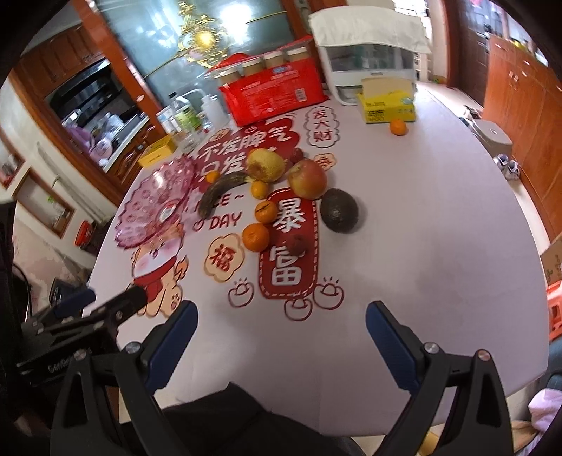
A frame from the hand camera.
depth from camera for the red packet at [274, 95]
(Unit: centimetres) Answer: 51.2 cm.
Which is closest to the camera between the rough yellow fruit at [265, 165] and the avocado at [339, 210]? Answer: The avocado is closest.
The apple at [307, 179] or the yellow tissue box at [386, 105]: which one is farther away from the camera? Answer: It's the yellow tissue box.
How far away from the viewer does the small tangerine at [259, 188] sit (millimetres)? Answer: Looks like 388 mm.
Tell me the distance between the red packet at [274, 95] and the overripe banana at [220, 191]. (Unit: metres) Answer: Just about 0.340 m.
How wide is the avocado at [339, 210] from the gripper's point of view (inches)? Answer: Close to 2.3 in.
